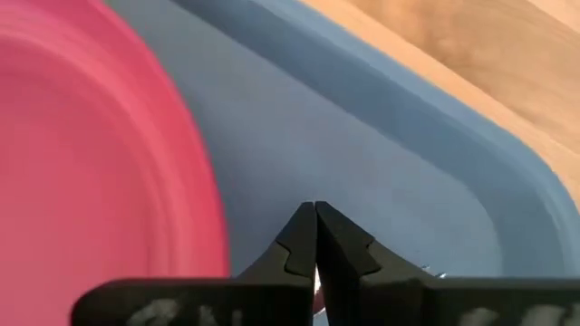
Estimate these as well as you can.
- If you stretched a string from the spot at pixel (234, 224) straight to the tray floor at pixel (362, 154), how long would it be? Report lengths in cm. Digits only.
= 6.8
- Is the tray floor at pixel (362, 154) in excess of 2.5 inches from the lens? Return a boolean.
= True
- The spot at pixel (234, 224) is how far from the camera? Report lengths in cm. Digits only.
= 13.7
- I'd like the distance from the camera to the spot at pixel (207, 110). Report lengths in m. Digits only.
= 0.139
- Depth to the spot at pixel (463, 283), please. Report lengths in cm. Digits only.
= 3.4
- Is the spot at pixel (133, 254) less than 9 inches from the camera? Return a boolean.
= True
